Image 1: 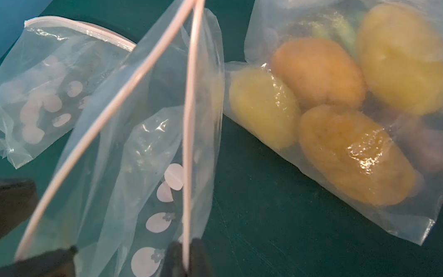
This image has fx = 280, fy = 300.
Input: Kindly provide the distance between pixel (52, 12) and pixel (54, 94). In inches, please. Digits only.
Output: 9.2
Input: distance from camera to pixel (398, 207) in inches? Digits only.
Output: 9.5
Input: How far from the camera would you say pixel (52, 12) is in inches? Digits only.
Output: 18.7
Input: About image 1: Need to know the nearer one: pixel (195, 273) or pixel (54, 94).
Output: pixel (195, 273)
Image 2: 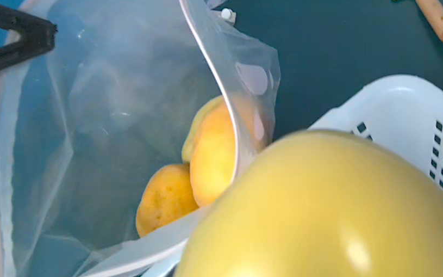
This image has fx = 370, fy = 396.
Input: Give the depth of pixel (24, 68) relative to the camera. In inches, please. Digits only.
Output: 9.5
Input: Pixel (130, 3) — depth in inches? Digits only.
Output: 9.4
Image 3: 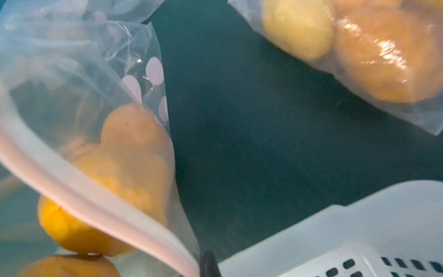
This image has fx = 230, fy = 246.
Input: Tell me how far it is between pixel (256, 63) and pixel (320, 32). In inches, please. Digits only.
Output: 2.9
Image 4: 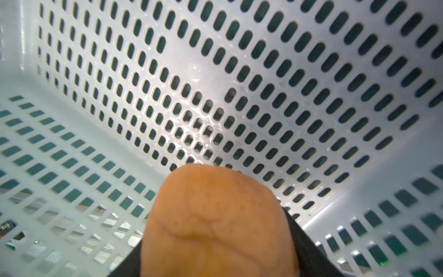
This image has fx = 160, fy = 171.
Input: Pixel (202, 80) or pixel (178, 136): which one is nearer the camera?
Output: pixel (202, 80)
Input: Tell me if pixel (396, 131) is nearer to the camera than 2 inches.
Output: no
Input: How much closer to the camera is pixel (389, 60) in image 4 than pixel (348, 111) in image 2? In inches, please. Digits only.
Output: 6.7
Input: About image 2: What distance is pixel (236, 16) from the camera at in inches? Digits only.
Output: 22.7
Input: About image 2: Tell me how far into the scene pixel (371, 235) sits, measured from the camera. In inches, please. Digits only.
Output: 2.5
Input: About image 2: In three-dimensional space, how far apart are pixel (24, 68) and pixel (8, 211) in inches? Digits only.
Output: 3.0
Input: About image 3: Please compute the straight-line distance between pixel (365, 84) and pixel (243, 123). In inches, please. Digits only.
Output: 4.4
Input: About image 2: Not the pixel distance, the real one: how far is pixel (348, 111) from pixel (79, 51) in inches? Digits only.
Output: 7.4
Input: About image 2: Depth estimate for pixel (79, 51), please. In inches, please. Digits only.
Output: 10.4
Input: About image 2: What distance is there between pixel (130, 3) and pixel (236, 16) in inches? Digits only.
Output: 14.3
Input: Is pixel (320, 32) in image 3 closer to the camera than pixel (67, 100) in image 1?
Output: yes
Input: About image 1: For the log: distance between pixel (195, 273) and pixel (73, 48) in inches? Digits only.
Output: 16.1
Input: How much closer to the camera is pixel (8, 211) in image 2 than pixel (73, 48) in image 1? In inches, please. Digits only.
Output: 5.3
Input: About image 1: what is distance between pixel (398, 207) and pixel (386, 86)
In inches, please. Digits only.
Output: 3.4
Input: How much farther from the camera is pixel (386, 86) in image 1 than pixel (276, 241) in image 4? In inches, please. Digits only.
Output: 7.3
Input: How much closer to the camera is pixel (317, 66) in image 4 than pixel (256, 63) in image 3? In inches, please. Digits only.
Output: 6.8
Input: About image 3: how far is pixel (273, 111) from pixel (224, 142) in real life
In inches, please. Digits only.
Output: 2.4
